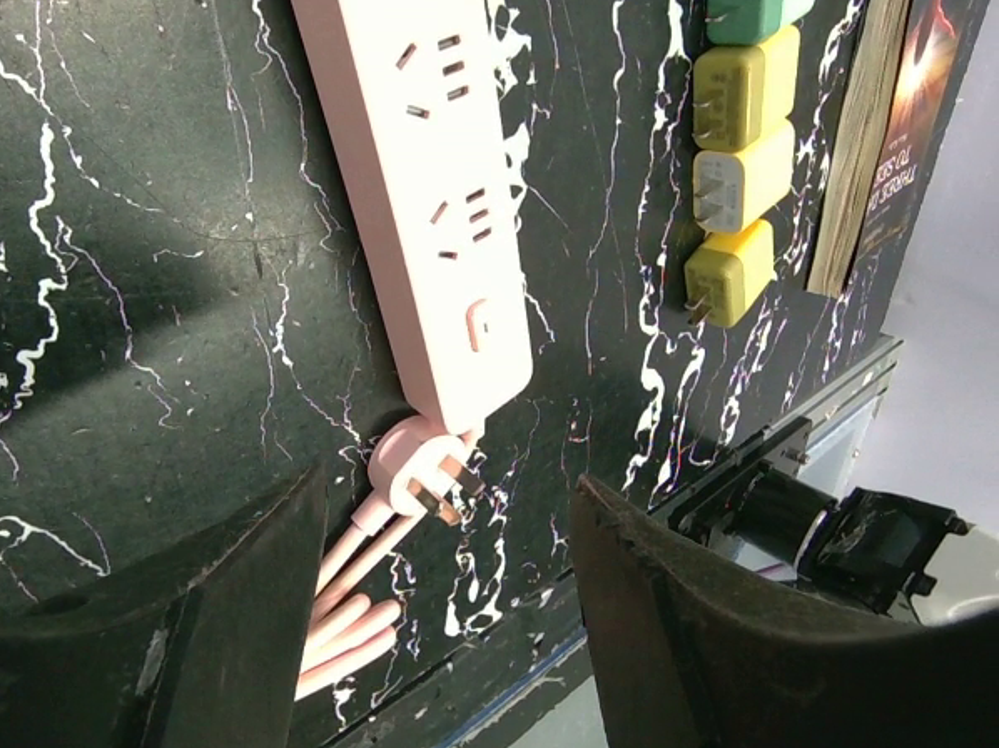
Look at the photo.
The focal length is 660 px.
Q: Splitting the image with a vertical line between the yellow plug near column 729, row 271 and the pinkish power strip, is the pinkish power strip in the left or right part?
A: left
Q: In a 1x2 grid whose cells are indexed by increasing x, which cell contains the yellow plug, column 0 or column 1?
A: column 1
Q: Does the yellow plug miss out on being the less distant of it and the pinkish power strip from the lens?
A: yes
